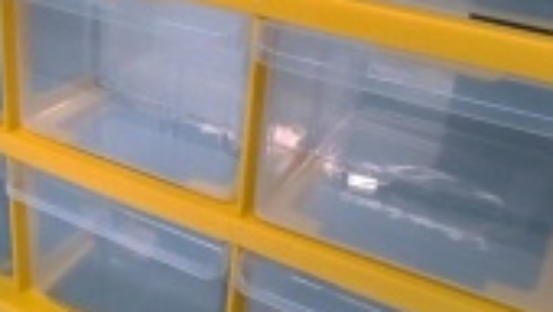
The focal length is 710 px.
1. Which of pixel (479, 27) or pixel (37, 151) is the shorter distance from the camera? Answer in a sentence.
Pixel (479, 27) is in front.
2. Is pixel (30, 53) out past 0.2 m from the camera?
yes
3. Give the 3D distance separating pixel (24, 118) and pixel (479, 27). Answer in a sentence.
The distance is about 0.206 m.
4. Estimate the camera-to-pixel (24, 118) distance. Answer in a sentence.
Its depth is about 0.317 m.
